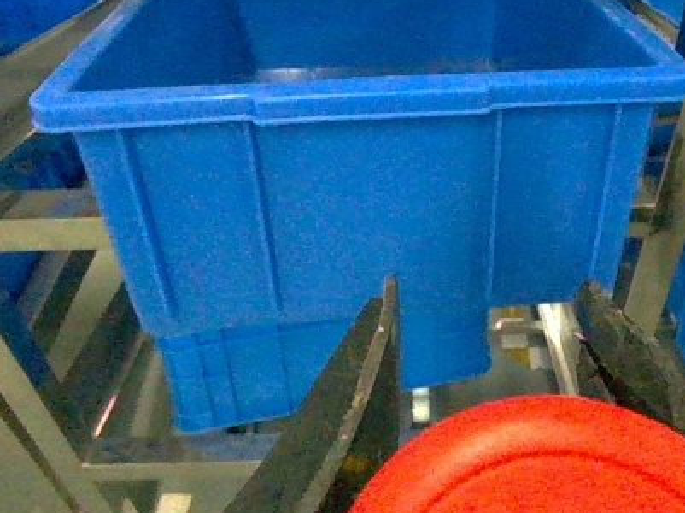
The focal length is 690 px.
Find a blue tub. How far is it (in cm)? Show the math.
Position in the image: (298, 137)
Edge pixels: (50, 78), (634, 183)
Apparent size = sqrt((634 - 50)^2 + (183 - 78)^2) = 593 px
Actual size: about 33.0 cm
Distance from the camera = focal length * actual size / apparent size = 690 * 33.0 / 593 = 38.4 cm
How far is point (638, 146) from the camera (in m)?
0.390
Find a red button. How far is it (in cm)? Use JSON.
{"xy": [530, 479], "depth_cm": 6.1}
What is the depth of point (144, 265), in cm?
39.6
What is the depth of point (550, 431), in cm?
6.5
